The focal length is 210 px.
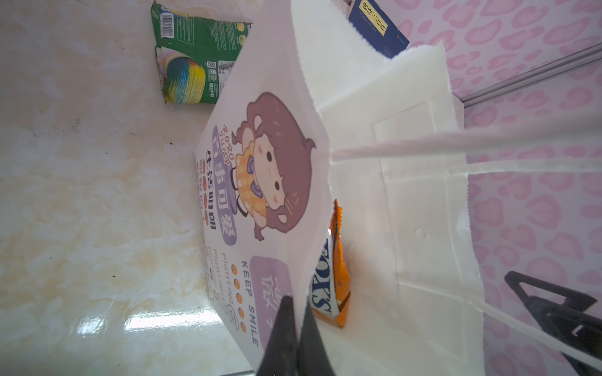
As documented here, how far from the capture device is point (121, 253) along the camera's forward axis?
0.256 m

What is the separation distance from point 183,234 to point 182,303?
0.278ft

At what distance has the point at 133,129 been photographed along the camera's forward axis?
272 millimetres

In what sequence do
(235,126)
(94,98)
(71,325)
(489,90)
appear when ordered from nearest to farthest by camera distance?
(235,126) → (71,325) → (94,98) → (489,90)

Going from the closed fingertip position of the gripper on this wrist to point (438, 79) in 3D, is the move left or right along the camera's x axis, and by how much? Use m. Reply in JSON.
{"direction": "right", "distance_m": 0.098}

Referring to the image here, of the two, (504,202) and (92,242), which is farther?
(504,202)

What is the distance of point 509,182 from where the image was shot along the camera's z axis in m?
0.654

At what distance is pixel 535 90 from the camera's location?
2.089 ft

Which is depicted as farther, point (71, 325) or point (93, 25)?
point (93, 25)

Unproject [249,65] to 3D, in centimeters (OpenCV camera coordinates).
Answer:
(-2.2, -5.8, 10.8)

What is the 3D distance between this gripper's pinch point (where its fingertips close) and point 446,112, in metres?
0.160

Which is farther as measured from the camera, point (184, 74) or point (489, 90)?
point (489, 90)

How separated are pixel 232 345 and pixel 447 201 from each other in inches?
12.87

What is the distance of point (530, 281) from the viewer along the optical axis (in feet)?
0.973

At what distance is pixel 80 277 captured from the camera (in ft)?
0.777

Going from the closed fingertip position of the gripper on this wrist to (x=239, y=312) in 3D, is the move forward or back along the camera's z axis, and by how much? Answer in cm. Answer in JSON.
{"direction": "forward", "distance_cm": 7.1}

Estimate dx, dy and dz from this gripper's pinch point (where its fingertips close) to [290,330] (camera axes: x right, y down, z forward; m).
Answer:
(0.000, -0.005, -0.022)

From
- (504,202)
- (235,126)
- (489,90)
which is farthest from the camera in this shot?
(489,90)

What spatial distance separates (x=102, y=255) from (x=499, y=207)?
971mm

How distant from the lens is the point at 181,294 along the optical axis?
283mm

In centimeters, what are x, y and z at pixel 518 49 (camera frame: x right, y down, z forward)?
(61.7, -35.3, 57.5)

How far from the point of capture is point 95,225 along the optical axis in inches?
9.71

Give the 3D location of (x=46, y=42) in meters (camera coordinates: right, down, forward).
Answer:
(-0.281, -0.155, 0.239)

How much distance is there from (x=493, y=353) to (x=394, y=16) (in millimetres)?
928

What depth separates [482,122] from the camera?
2.434 ft

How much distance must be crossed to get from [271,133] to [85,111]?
0.288m

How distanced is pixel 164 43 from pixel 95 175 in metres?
0.180
